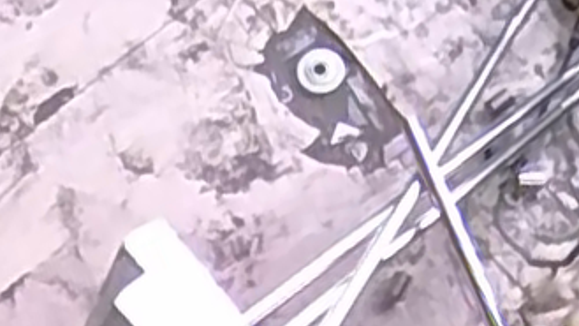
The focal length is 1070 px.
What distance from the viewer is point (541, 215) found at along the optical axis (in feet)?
4.271

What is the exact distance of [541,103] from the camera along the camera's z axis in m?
1.292

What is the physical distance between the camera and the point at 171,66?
1362 millimetres

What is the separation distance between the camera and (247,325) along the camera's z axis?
1.029 metres

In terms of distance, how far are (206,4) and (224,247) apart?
31.5 cm

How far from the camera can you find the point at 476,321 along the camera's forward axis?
1.281 m

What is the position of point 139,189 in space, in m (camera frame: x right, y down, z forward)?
(-0.184, 0.033, 1.324)

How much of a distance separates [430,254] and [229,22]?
388 millimetres

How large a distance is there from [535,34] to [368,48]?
0.211 meters

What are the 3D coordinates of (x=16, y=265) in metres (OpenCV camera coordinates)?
(-0.331, 0.124, 1.304)

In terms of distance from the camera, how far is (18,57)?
4.455 ft

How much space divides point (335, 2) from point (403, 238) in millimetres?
378

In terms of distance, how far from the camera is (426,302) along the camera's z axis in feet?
4.194

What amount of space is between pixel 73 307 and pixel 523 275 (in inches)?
21.35

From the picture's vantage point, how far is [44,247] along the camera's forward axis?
51.55 inches

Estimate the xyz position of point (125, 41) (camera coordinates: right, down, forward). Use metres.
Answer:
(-0.207, -0.153, 1.363)

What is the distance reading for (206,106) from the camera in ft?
4.430

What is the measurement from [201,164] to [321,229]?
0.170 metres
